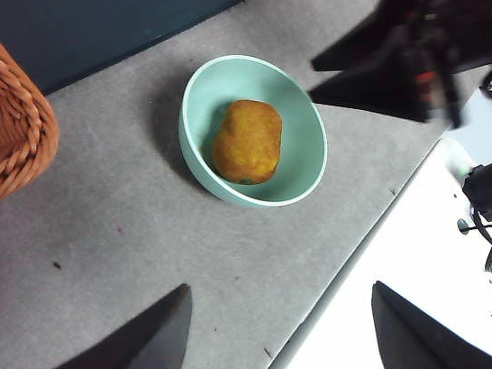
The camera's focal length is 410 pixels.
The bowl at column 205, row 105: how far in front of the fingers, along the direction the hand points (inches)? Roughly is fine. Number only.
9
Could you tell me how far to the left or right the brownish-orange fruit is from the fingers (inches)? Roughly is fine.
1 to the left
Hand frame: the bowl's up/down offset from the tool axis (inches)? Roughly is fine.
1 up
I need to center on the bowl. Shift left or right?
left
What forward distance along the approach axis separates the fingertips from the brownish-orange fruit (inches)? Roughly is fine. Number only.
8
